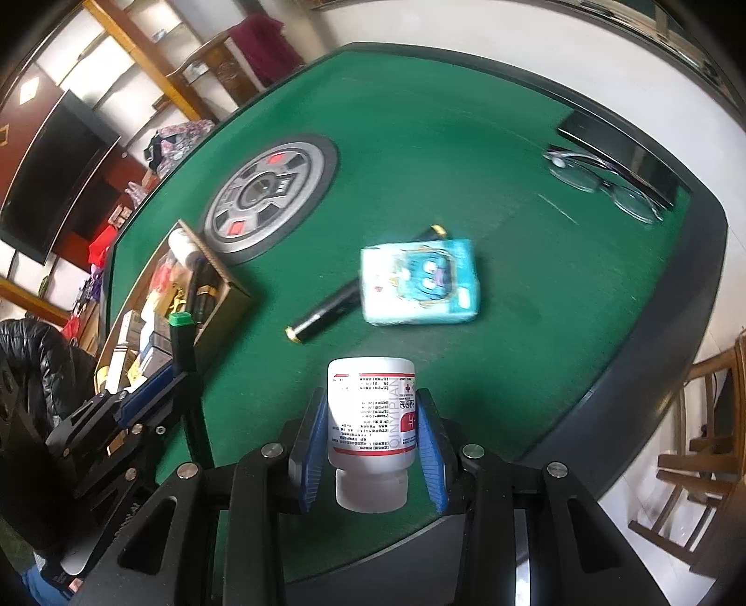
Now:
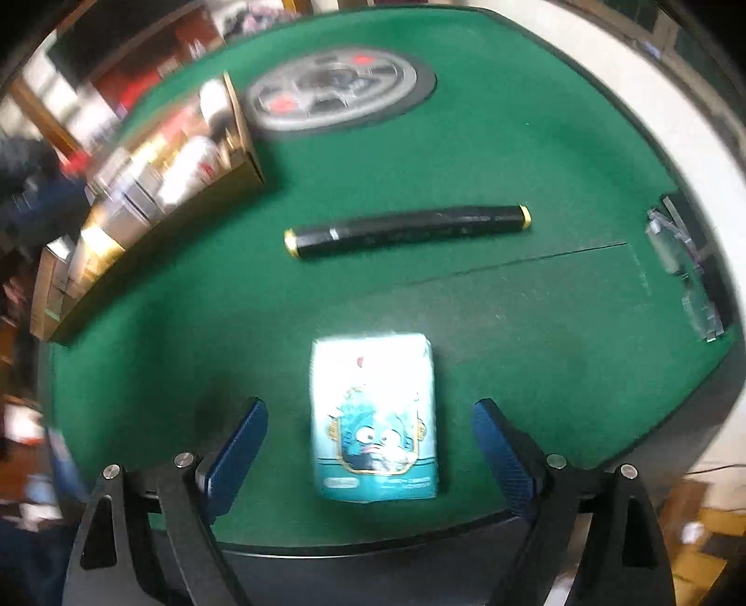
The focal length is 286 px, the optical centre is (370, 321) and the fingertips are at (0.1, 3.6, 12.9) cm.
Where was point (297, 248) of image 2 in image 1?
[296, 336]
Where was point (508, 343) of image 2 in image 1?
[468, 329]
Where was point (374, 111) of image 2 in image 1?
[303, 203]
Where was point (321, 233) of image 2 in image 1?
[308, 319]
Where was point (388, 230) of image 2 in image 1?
[349, 296]
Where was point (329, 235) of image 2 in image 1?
[313, 318]
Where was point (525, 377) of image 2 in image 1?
[492, 343]
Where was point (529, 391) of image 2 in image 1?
[502, 350]
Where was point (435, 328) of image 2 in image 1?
[412, 345]
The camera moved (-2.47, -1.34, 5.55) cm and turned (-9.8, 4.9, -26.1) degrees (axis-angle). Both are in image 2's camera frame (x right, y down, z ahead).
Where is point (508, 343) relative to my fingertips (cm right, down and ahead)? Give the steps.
In image 1: (468, 329)
Lens distortion: too large to triangulate
Estimated depth ≈ 14.5 cm
Right of the camera ≈ 7.7 cm
Down from the camera ≈ 1.2 cm
Offset = (right, down, depth) - fingertips = (7.7, 1.2, 14.5) - (0.1, 3.6, 12.9) = (7.6, -2.4, 1.6) cm
Between the fingers? no
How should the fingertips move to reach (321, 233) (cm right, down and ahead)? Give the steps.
In image 1: (308, 319)
Lens distortion: small
With the camera's turn undone = (308, 319) rotated by (9.8, -4.9, 26.1) degrees = (300, 236)
Parallax in x = 300 - 321 = -21 px
Pixels from centre = 300 - 370 = -70 px
Depth = (focal length * move right - pixels from centre * move ahead) / parallax = (286 * (-2.47) - (-70) * 5.55) / (-21) = (-706.42 - (-388.5)) / (-21) = -317.92 / (-21) = 15.1 cm
Right of the camera ≈ -2.7 cm
Down from the camera ≈ -4.9 cm
Offset = (right, down, depth) - fingertips = (-2.7, -4.9, 15.1) - (0.1, 3.6, 12.9) = (-2.8, -8.5, 2.2) cm
Between the fingers? no
